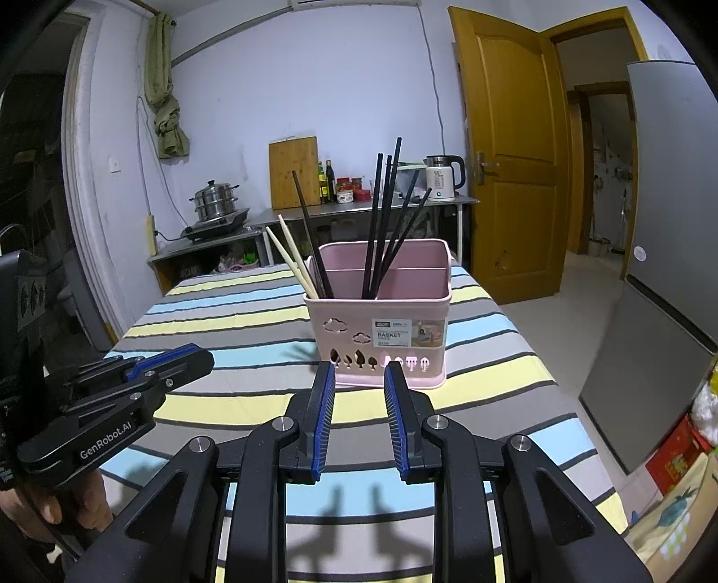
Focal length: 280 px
**Which is nearer to the camera, would you say: point (339, 180) or point (182, 480)?**
point (182, 480)

**the depth at point (536, 113), in m? Leave out the unit.**
1.11

**Find the depth of point (154, 167). (in m) Leave out the unit.**
1.22

**Of point (177, 362) and point (295, 67), is the latter farther from the camera?**
Yes

